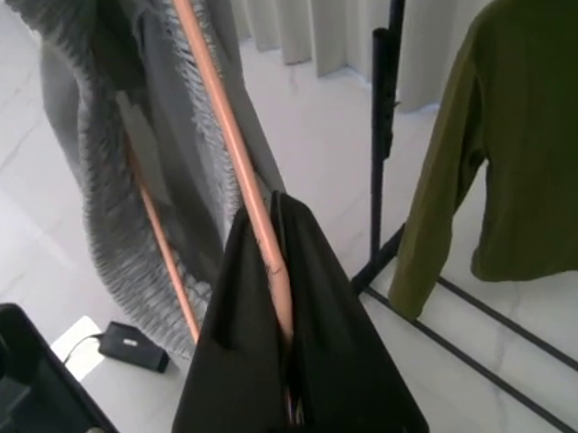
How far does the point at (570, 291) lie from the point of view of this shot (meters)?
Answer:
Estimated at 1.21 meters.
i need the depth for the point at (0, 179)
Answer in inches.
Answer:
Depth: 63 inches.
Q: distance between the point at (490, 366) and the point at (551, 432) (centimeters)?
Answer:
About 17 centimeters.
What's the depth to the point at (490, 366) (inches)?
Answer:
Roughly 44 inches.
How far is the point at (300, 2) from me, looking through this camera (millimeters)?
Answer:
Roughly 1662 millimeters from the viewpoint.
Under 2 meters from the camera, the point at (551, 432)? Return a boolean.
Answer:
True
